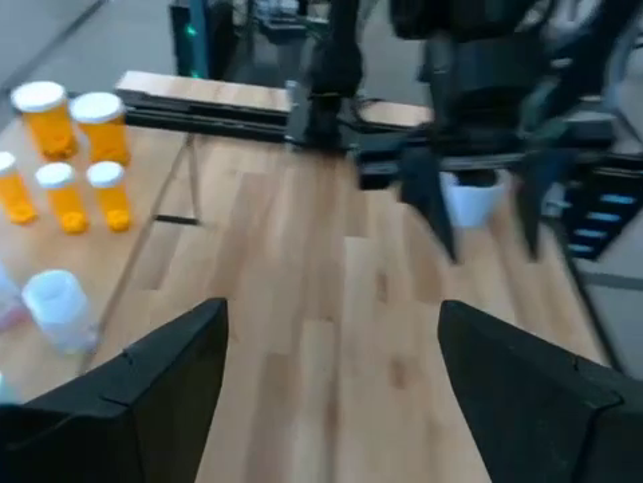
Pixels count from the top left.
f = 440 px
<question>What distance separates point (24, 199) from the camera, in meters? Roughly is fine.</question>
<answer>0.37 meters.</answer>
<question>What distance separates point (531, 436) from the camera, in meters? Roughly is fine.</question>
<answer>0.07 meters.</answer>
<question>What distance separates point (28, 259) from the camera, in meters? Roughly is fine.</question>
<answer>0.35 meters.</answer>
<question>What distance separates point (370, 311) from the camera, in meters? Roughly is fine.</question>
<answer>0.54 meters.</answer>
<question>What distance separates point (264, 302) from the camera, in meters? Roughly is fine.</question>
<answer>0.53 meters.</answer>
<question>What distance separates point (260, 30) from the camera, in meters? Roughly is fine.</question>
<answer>2.51 meters.</answer>
